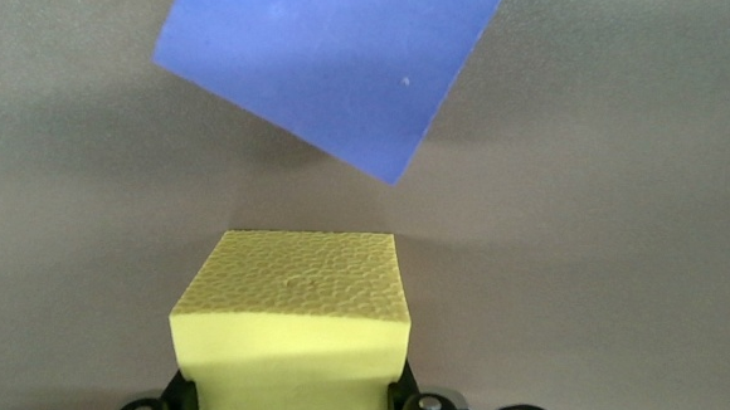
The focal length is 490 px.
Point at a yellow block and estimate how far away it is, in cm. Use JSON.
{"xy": [290, 325], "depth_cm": 11.5}
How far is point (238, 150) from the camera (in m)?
0.17
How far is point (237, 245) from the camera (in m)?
0.16
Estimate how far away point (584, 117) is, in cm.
15.8
